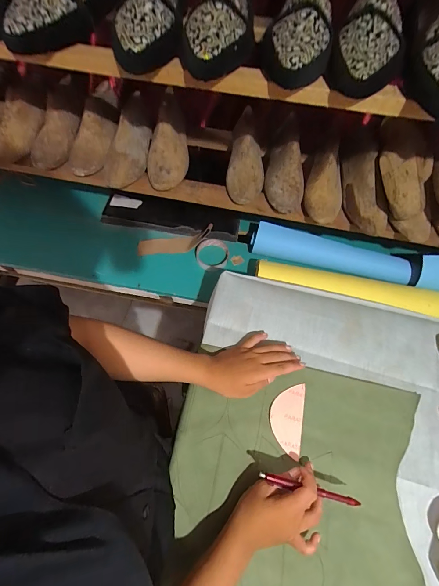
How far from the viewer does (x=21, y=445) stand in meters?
0.18

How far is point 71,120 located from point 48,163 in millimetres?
107

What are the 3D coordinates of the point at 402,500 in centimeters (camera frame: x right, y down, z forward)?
(26.9, 30.4, 44.1)

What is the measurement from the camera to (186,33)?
1.146 feet

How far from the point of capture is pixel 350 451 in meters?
0.46

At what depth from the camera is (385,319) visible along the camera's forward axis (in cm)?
55.1

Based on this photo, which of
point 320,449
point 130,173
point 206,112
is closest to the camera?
point 320,449

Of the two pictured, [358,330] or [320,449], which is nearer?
[320,449]

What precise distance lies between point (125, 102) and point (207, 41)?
16.42 inches

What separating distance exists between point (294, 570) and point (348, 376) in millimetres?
279

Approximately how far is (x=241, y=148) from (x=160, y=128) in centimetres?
15.9

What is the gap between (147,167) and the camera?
592 millimetres

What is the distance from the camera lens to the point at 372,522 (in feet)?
1.39

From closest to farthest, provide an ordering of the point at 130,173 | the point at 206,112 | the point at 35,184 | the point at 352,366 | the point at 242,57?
the point at 242,57 < the point at 352,366 < the point at 130,173 < the point at 206,112 < the point at 35,184

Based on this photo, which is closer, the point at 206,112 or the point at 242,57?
the point at 242,57

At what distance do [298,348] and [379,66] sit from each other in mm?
399

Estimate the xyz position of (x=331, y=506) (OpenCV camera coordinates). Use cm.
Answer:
(16.5, 31.4, 44.2)

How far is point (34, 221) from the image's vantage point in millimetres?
877

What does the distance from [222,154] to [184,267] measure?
0.931 ft

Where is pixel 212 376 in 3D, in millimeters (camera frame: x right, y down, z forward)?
(-10, 125, 452)

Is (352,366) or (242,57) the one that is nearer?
(242,57)

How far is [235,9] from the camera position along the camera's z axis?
35.7cm

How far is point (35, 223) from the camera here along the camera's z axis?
0.88 metres
